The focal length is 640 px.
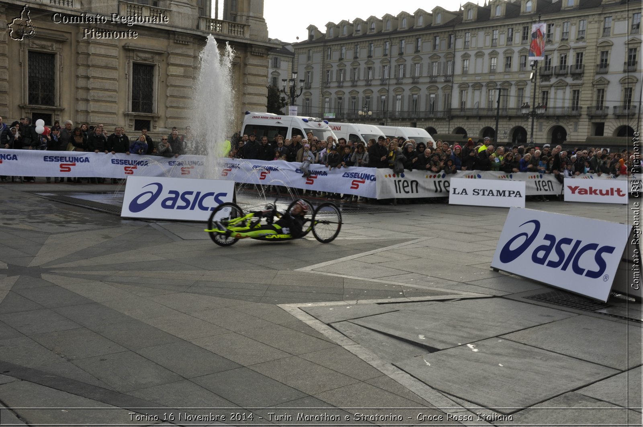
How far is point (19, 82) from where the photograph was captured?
29.4m

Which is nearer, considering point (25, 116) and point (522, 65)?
point (25, 116)

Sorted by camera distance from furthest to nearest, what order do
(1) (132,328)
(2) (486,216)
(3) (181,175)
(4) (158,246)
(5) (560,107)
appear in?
(5) (560,107), (3) (181,175), (2) (486,216), (4) (158,246), (1) (132,328)

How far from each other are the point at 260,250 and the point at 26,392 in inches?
254

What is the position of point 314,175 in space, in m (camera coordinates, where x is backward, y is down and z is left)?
(-20.55, -1.21, 0.23)

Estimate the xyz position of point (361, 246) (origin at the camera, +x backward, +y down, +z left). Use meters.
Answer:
(-11.52, 0.60, -0.72)

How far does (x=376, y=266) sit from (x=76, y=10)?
85.1 feet

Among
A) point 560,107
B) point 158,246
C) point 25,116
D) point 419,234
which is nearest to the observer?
point 158,246

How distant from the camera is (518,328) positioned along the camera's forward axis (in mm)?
6695

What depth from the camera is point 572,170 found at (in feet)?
84.5

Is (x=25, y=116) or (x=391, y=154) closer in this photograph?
(x=391, y=154)

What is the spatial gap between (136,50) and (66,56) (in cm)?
343

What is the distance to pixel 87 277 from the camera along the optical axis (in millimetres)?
8359

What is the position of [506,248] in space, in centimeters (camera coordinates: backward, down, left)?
(-956, 52, -276)

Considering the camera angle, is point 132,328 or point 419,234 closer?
point 132,328

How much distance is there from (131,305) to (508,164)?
703 inches

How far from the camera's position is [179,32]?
33875 millimetres

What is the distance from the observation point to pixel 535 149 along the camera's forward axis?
24.5 meters

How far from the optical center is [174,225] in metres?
13.2

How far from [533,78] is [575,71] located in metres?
15.2

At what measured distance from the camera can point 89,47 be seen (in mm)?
30875

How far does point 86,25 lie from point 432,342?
29.3 meters

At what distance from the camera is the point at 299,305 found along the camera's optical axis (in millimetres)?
7328
